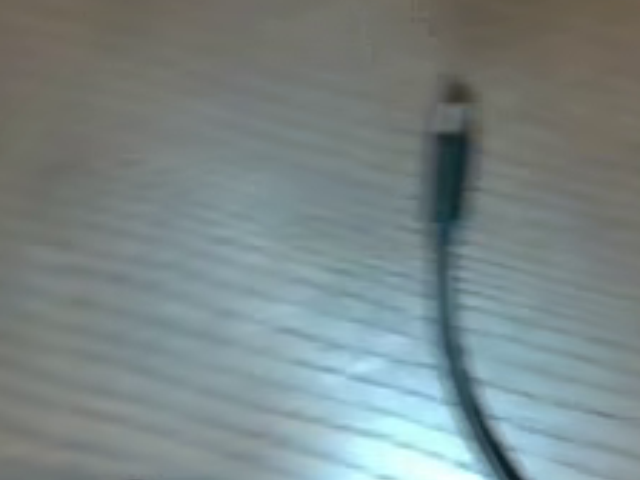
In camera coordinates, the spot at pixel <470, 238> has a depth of 216 mm.
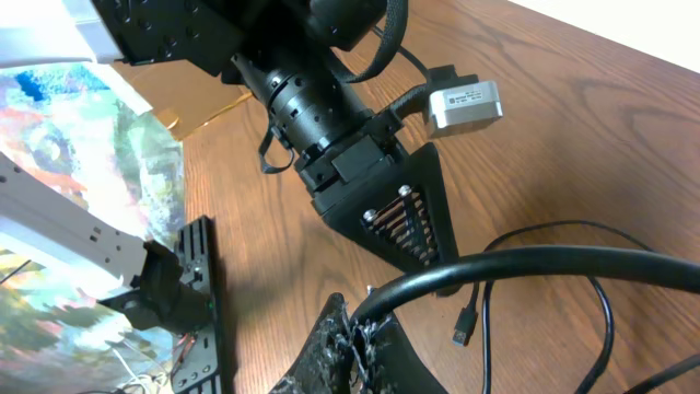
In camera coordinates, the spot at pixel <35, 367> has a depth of 1296 mm.
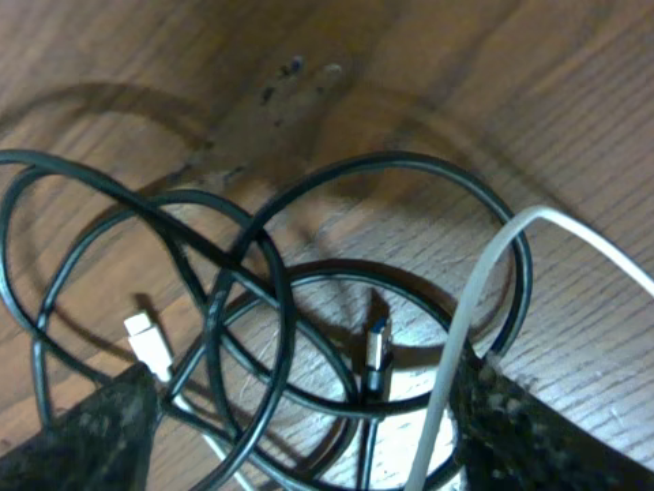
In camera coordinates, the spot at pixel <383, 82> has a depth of 137 mm.
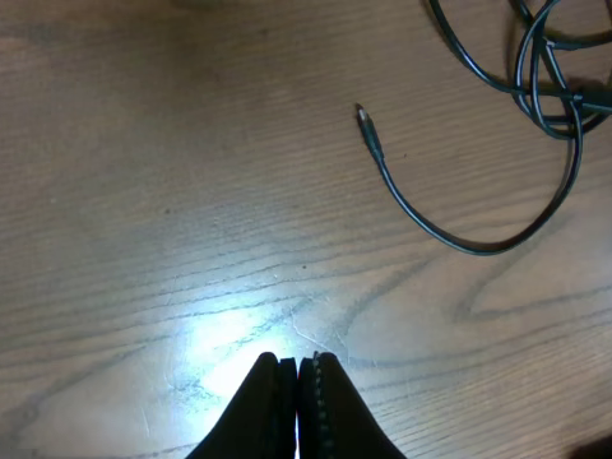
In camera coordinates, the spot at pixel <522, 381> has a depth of 315 mm.
